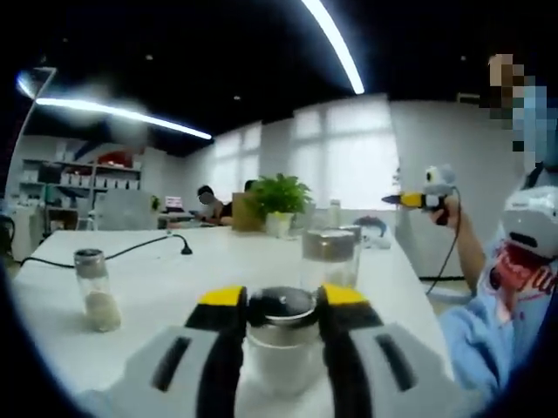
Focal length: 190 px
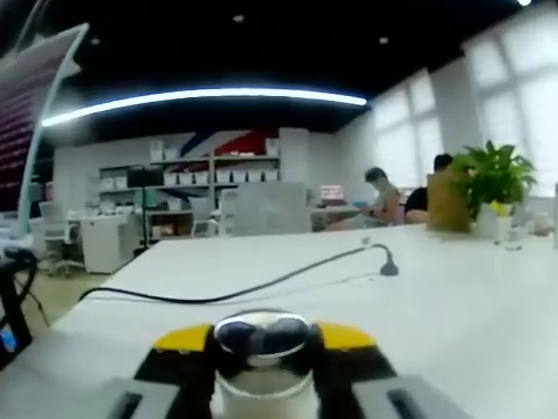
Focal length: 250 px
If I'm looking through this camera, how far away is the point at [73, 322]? 20 cm
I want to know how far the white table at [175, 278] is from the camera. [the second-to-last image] 29 cm
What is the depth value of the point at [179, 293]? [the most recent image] 35 cm
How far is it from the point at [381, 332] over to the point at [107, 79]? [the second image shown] 380 cm
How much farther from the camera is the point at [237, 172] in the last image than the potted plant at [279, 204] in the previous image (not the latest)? 401 cm
